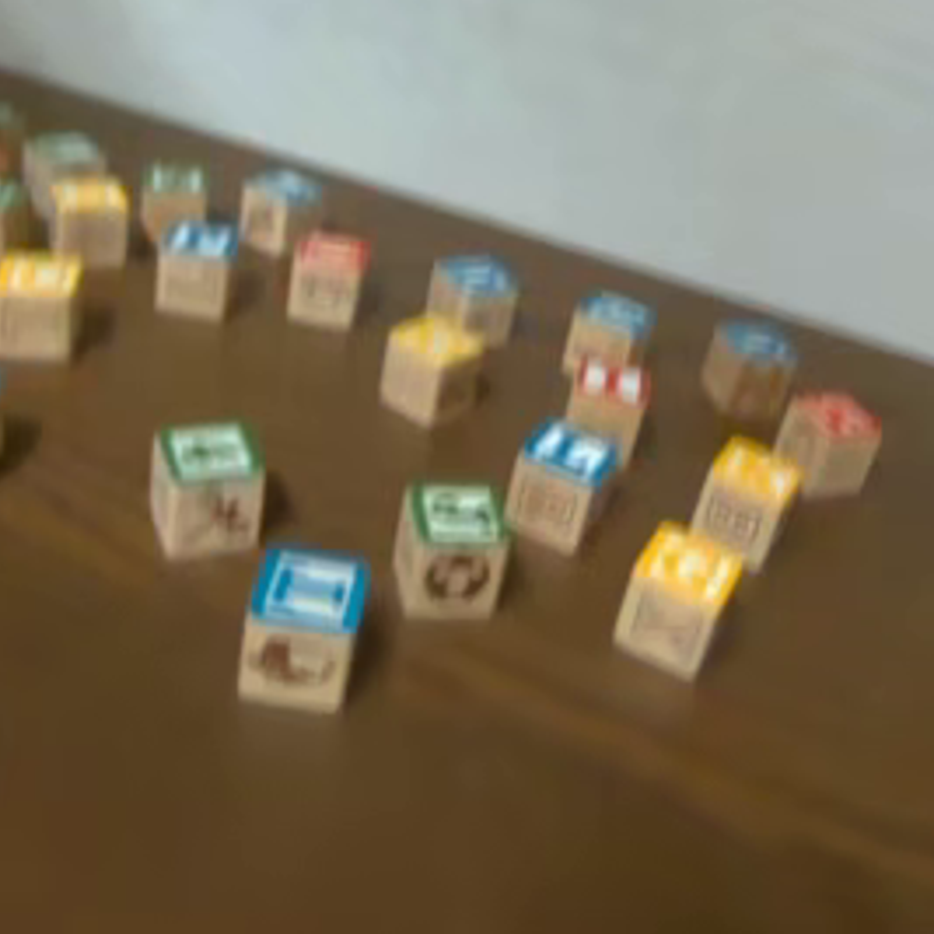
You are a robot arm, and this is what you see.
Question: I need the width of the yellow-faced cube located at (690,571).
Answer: 31 mm

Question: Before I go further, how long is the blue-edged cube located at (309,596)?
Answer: 44 mm

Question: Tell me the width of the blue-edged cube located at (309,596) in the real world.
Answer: 29 mm

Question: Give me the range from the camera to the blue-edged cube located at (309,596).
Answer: 320 mm

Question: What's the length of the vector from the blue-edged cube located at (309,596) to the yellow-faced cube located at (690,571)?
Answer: 124 mm

